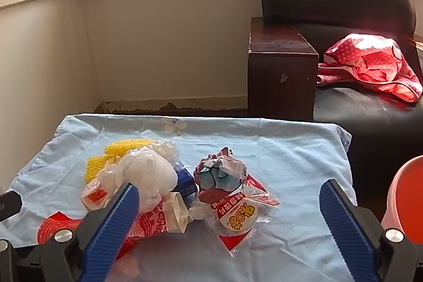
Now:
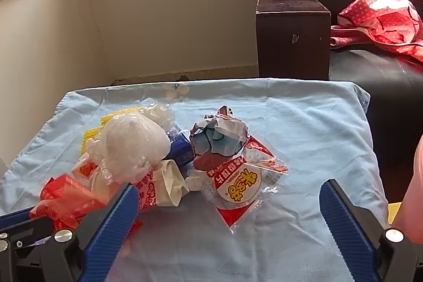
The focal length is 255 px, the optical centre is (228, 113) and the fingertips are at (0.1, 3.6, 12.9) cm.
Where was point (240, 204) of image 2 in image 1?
[239, 232]
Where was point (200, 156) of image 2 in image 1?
[205, 190]
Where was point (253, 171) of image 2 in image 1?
[251, 204]
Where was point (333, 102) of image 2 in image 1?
[318, 143]
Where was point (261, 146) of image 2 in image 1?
[255, 182]
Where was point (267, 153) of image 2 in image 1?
[261, 189]
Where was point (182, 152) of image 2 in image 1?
[186, 185]
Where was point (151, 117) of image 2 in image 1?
[160, 154]
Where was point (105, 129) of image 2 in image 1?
[120, 162]
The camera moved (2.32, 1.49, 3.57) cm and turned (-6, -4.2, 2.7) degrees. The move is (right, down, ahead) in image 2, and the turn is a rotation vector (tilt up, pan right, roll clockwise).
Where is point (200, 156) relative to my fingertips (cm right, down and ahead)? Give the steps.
Match in image 1: (205, 190)
Lens distortion: small
Corrected for the turn = (205, 190) rotated by (6, 4.2, -2.7) degrees = (227, 162)
Shift in x = 227 − 200 = 27 px
Pixels from centre = 227 − 228 = -1 px
Depth = (focal length × move right − pixels from centre × move ahead) / shift = (255 × 2.32 − (-1) × 3.57) / 27 = (591.6 − (-3.57)) / 27 = 595.17 / 27 = 22.0 cm
Right of the camera = (x − centre x) × depth / focal length = (200 − 228) × 22.0 / 255 = -2.4 cm
Down from the camera = (y − centre y) × depth / focal length = (156 − 113) × 22.0 / 255 = 3.7 cm
Offset = (right, down, depth) − fingertips = (-2.4, 3.7, 22.0) − (0.1, 3.6, 12.9) = (-2.5, 0.1, 9.1) cm
Is that point where the fingertips would close? no
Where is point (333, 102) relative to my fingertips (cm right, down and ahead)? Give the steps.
Match in image 1: (318, 143)
Lens distortion: too large to triangulate
Estimated depth ≈ 32.9 cm
Right of the camera ≈ 14.3 cm
Down from the camera ≈ -1.5 cm
Offset = (right, down, depth) − fingertips = (14.3, -1.5, 32.9) − (0.1, 3.6, 12.9) = (14.2, -5.1, 20.0) cm
Is that point where the fingertips would close? no
